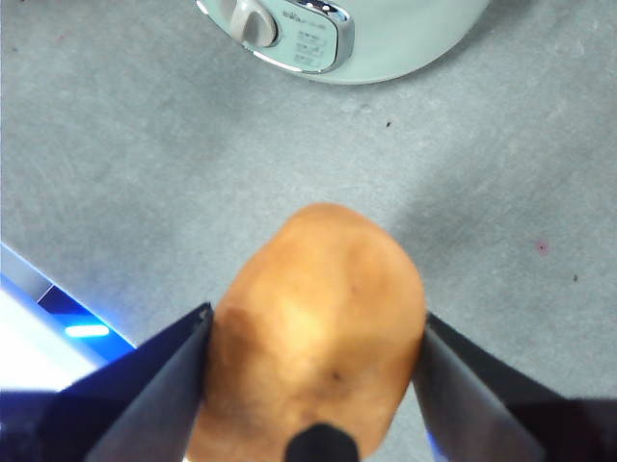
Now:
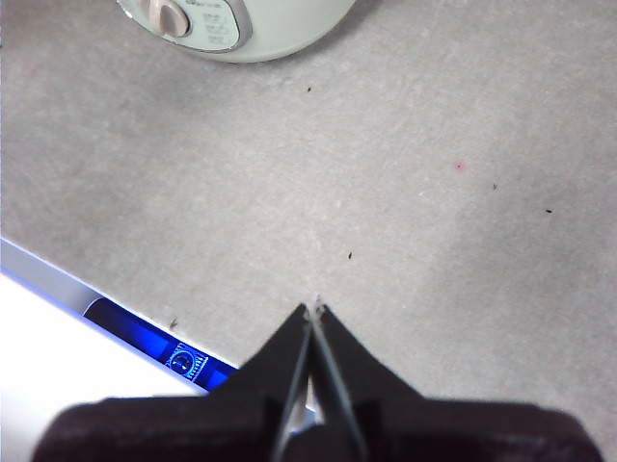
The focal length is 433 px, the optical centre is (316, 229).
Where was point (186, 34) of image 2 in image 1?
[269, 46]
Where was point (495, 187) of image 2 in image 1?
[575, 278]
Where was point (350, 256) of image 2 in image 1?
hidden
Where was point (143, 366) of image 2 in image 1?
hidden
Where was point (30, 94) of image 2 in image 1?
[54, 67]
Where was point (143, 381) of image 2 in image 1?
hidden
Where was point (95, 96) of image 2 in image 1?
[135, 85]
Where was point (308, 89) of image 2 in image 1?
[387, 124]
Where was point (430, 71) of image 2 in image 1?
[529, 129]
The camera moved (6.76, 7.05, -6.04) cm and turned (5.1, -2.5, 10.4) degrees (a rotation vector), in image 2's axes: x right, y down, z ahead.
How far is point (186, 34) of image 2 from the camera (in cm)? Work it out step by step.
Same point in image 1: (269, 46)
Lens distortion: small
Without the rotation = (269, 46) rotated by (-5.1, 2.5, -10.4) degrees = (262, 100)
Disparity in x = 262 - 186 = 76 px
Pixels from centre = 262 - 316 = -54 px
Depth = (focal length * move right - pixels from centre * move ahead) / disparity = (433 * 6.76 - (-54) * (-6.04)) / 76 = (2927.08 - 326.16) / 76 = 2600.92 / 76 = 34.2 cm
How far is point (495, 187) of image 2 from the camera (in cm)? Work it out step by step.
Same point in image 1: (575, 278)
Lens distortion: small
Without the rotation = (575, 278) rotated by (-5.1, 2.5, -10.4) degrees = (612, 268)
Disparity in x = 612 - 495 = 117 px
Pixels from centre = 612 - 316 = 296 px
Depth = (focal length * move right - pixels from centre * move ahead) / disparity = (433 * 6.76 - 296 * (-6.04)) / 117 = (2927.08 - (-1787.84)) / 117 = 4714.92 / 117 = 40.3 cm
